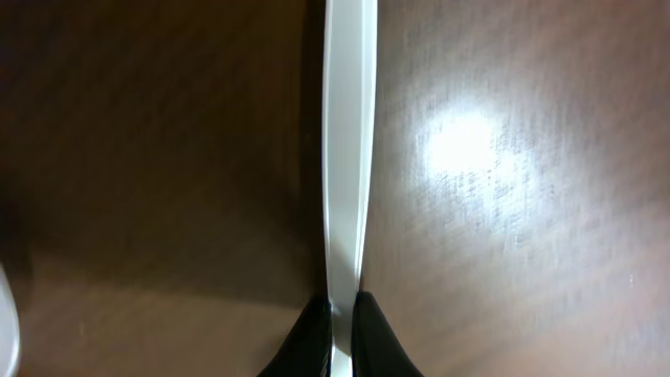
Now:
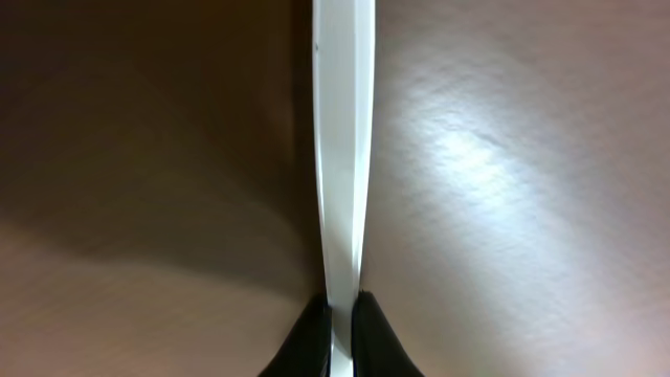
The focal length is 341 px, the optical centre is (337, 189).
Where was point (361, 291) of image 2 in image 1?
on the gripper
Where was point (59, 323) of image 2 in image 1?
out of view
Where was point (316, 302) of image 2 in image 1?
on the gripper
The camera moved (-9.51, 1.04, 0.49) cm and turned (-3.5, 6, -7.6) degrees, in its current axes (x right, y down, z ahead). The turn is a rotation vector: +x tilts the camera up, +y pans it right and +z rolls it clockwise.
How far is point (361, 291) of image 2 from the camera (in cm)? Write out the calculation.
In image 1: it moves with the camera, so can't triangulate
Estimated depth ≈ 9.0 cm
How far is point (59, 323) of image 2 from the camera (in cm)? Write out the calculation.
In image 1: out of view, so can't triangulate
Estimated depth ≈ 9.4 cm
